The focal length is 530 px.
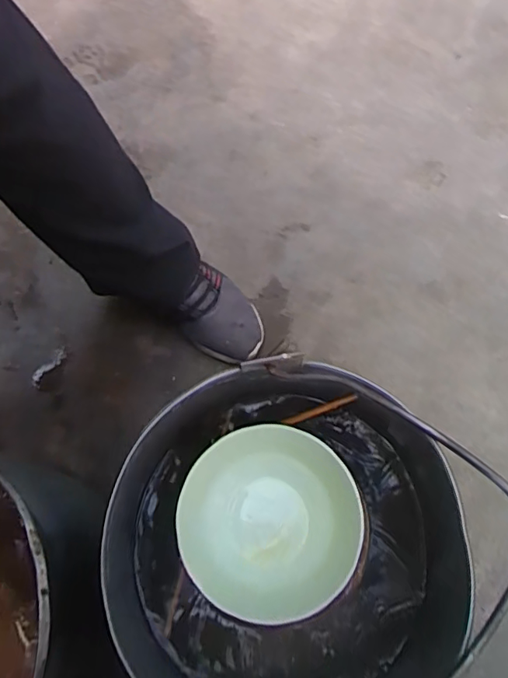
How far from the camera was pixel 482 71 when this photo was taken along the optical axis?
0.99 metres

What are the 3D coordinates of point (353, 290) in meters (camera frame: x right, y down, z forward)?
(0.156, -0.077, 0.842)

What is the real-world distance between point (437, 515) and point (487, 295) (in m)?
0.43

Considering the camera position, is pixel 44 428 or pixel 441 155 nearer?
pixel 44 428

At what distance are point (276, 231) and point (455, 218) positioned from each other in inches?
11.70

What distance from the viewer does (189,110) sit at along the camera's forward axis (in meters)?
0.97

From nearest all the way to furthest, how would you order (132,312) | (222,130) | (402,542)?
1. (402,542)
2. (132,312)
3. (222,130)

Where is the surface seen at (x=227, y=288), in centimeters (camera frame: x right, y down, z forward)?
(-3.9, -7.7, 80.2)

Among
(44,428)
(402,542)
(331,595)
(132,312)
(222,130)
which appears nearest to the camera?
(331,595)

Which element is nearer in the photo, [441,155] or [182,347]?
[182,347]

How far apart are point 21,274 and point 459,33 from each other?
0.93m

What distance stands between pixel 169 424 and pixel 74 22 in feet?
2.77

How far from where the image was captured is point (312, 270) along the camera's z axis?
861 mm

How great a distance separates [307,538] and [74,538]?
0.761ft

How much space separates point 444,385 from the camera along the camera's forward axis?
2.548ft

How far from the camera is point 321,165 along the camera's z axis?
92.6 cm

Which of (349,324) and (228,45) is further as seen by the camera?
(228,45)

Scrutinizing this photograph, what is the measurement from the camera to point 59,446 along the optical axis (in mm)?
748

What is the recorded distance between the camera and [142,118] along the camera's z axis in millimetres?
958

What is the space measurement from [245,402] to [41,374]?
38.8 centimetres

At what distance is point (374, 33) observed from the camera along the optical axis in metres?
1.02

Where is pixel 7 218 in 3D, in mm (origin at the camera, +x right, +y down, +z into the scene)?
(-415, -202, 897)

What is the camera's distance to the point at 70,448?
29.33 inches
